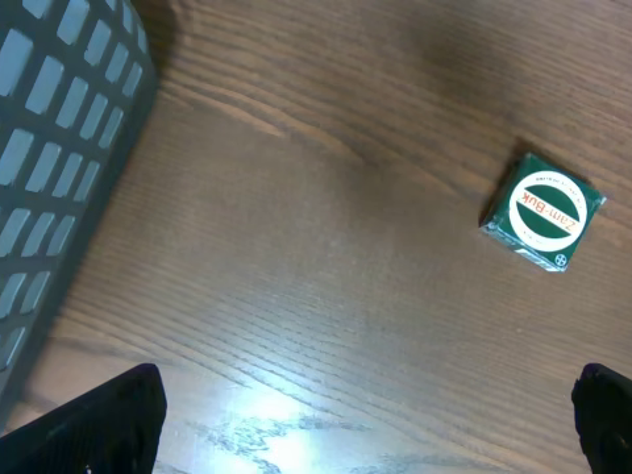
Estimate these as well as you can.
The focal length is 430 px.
Depth-wise, along the approach, the small dark green square pack at (x=541, y=212) lies in front of the fingers by 20.5 cm.
The gap between the jaw tips and the grey plastic basket at (x=50, y=80) is about 20.9 cm.
Centering the tool tip on the small dark green square pack at (x=541, y=212) calls for a sideways translation of 12.4 cm to the right.
